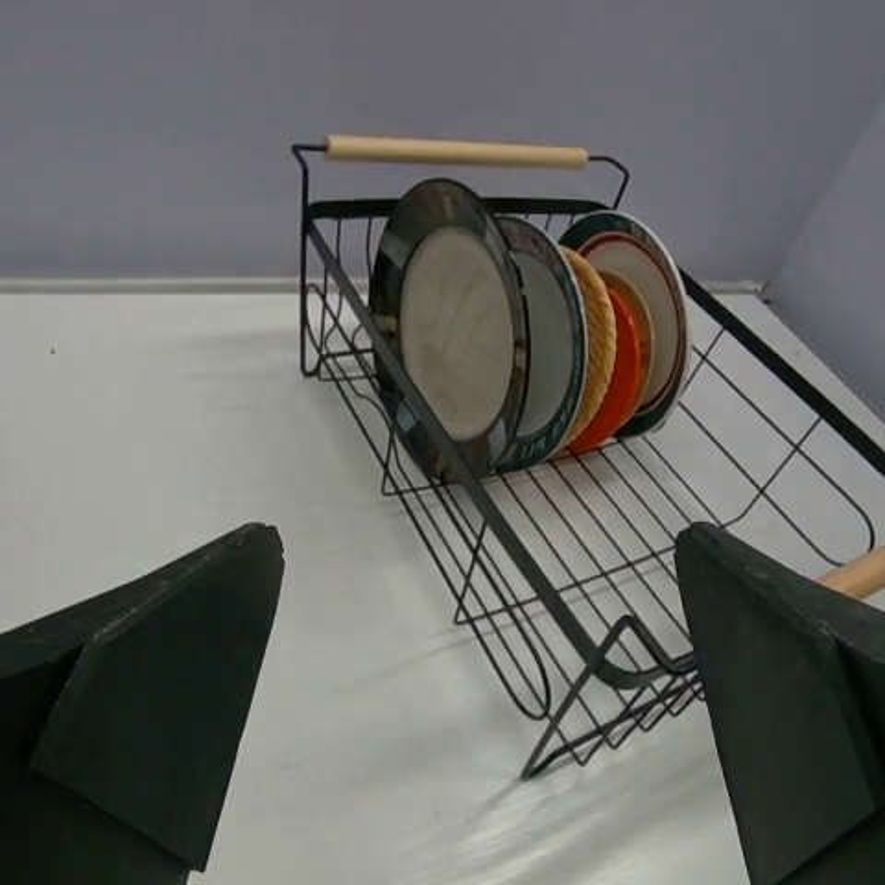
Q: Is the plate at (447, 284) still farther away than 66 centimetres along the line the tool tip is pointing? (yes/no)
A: No
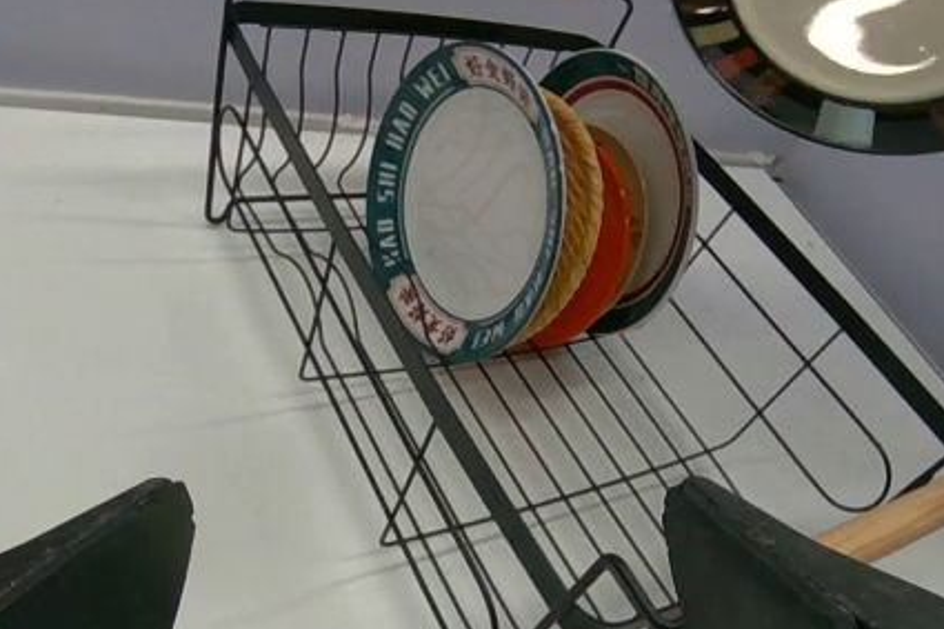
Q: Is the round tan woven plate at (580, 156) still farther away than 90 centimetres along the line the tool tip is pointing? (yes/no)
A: No
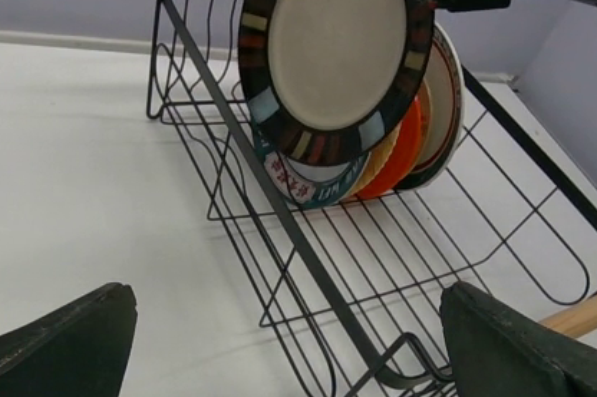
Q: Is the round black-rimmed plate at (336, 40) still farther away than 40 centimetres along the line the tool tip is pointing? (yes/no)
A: No
